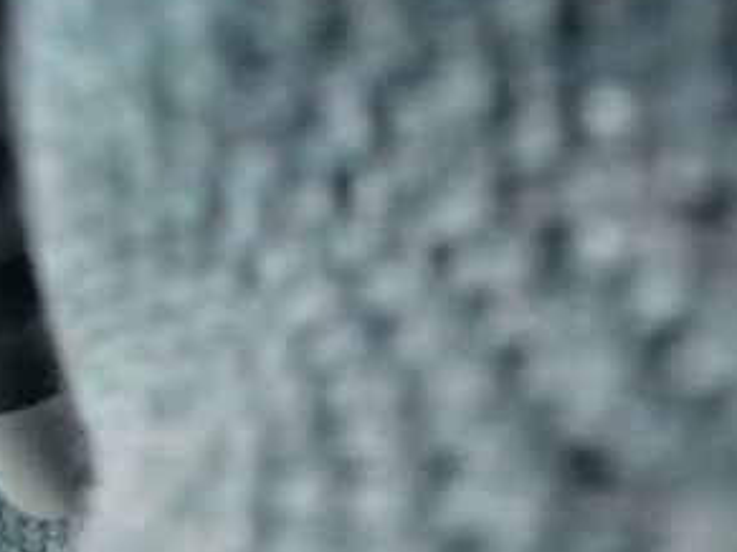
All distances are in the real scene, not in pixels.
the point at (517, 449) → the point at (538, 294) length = 0.017 m
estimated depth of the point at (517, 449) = 0.069 m
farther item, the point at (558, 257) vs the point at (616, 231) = the point at (558, 257)
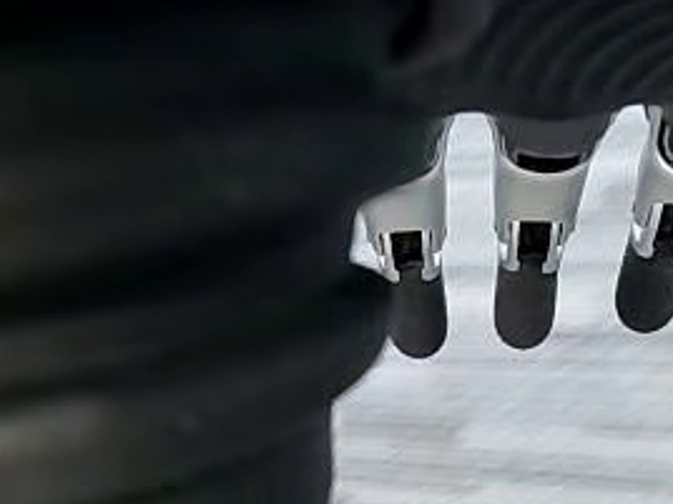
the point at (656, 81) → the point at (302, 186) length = 0.055 m
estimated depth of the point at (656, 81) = 0.090 m
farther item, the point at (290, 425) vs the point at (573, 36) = the point at (573, 36)
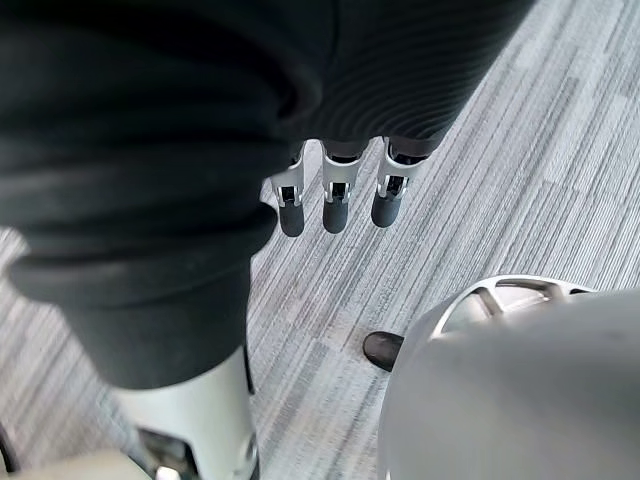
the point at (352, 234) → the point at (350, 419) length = 0.343 m
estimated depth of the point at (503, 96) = 0.599 m
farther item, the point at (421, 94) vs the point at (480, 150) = the point at (480, 150)
